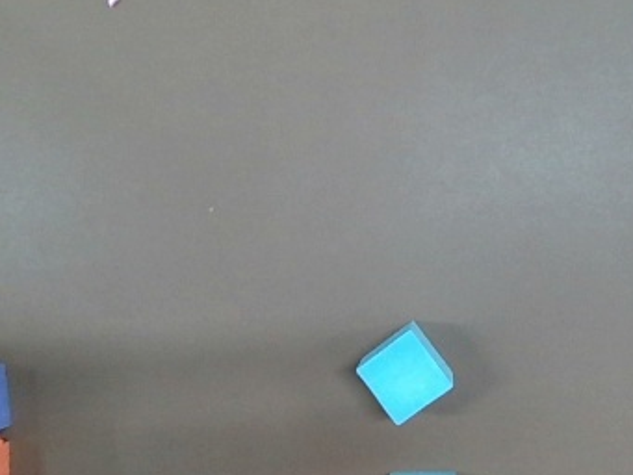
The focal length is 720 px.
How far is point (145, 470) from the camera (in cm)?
69.0
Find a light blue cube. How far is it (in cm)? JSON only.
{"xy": [405, 372], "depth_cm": 60.3}
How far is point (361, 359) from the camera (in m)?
0.663
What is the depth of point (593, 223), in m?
0.635
